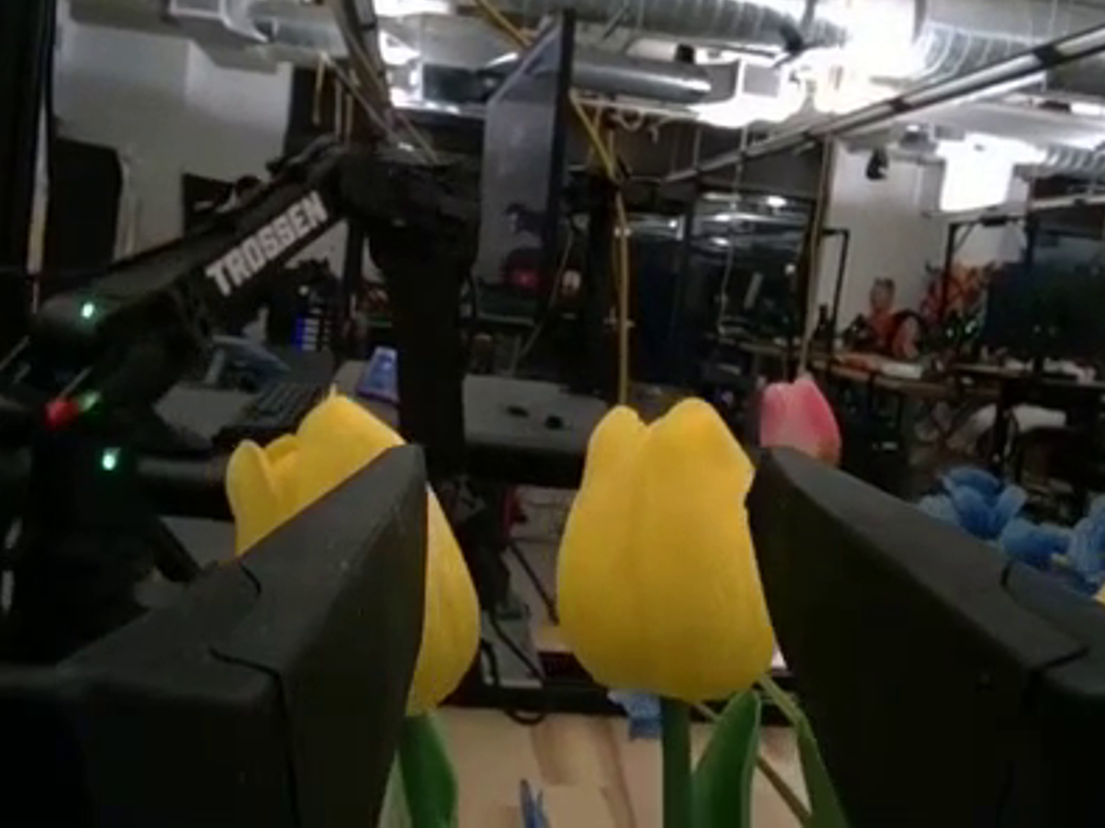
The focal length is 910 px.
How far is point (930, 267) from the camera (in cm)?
538.9
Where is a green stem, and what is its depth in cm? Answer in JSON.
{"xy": [675, 714], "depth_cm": 14.3}
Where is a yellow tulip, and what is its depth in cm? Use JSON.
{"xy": [661, 600], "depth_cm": 13.6}
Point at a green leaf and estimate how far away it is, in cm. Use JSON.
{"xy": [731, 756], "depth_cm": 15.5}
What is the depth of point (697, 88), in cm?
526.0
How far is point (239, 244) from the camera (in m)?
0.509
